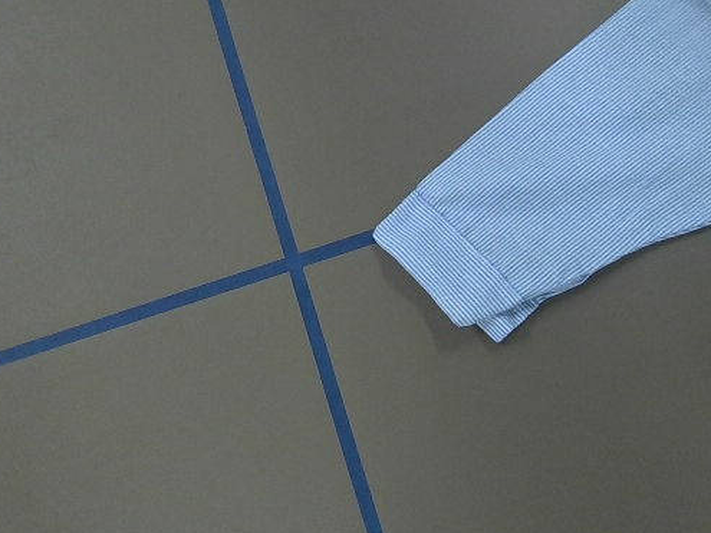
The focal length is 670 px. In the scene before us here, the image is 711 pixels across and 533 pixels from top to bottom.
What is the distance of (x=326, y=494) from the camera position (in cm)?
44.2

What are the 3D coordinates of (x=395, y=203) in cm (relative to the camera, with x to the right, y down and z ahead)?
(2.8, -4.4, 45.8)

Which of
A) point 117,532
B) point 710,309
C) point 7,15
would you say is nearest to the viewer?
point 710,309

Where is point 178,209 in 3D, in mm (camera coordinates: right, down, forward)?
(-123, -40, 476)

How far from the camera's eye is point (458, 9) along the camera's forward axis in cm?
46.7

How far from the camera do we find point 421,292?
449 millimetres

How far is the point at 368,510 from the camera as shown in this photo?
43.7 centimetres

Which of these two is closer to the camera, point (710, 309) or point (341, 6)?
point (710, 309)

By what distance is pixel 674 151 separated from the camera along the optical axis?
1.430 feet

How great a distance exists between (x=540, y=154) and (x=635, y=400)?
0.174 m

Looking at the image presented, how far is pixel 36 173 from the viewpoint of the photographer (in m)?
0.492

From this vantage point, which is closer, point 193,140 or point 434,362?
point 434,362

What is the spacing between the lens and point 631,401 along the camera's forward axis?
42.5cm

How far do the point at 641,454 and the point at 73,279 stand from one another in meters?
0.400

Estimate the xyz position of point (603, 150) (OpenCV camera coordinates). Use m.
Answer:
(0.168, -0.079, 0.443)

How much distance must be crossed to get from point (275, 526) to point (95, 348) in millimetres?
172

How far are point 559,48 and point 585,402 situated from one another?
24.3 centimetres

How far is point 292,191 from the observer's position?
0.467 m

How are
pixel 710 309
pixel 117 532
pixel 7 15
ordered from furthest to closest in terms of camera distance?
1. pixel 7 15
2. pixel 117 532
3. pixel 710 309

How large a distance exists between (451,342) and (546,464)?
0.098 m

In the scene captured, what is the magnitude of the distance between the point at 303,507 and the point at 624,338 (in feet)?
0.779

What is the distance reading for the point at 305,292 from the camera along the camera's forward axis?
1.505 ft
